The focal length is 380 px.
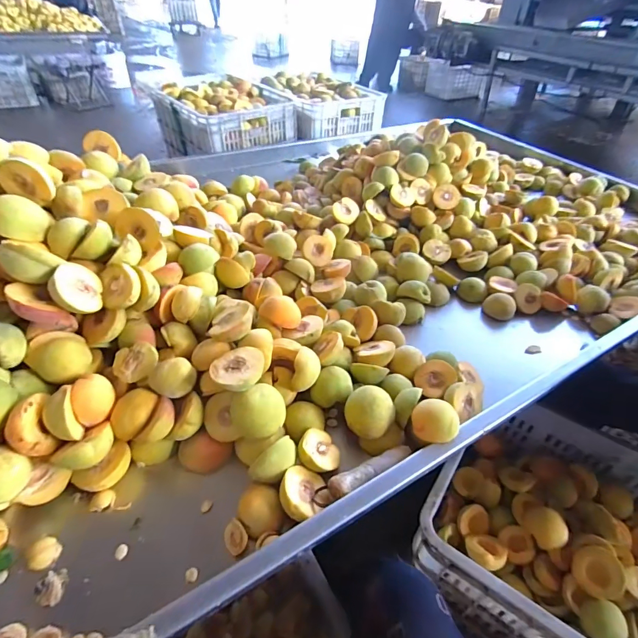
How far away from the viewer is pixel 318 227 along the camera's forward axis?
2.819 ft

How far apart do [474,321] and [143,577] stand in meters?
0.654

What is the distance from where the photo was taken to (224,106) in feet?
4.183

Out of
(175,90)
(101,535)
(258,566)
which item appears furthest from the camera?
(175,90)

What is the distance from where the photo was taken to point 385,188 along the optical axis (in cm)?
87.4

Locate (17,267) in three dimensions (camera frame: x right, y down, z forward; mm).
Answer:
(-349, -61, 461)

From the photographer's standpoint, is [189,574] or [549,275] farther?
[549,275]

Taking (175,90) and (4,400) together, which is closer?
(4,400)

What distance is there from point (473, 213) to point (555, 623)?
0.781m

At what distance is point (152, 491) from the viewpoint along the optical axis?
497 mm

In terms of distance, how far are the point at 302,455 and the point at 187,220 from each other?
1.607 feet

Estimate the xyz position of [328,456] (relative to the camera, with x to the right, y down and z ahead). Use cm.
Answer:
(1.2, 17.1, 48.2)

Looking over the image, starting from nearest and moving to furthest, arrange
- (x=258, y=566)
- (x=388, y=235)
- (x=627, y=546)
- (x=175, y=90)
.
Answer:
1. (x=258, y=566)
2. (x=627, y=546)
3. (x=388, y=235)
4. (x=175, y=90)

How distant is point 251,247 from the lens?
0.766 metres

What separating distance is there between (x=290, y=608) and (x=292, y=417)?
316 mm

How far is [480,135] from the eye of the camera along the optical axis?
151.7 cm

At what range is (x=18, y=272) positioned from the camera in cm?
46.3

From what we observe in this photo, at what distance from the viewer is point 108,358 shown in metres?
0.535

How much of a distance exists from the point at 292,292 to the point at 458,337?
0.349 m

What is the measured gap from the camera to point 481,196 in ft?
3.189

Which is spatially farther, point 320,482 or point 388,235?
point 388,235

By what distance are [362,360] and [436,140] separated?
643 mm

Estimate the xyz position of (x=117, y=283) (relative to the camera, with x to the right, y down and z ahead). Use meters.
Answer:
(-0.257, -0.047, 0.505)
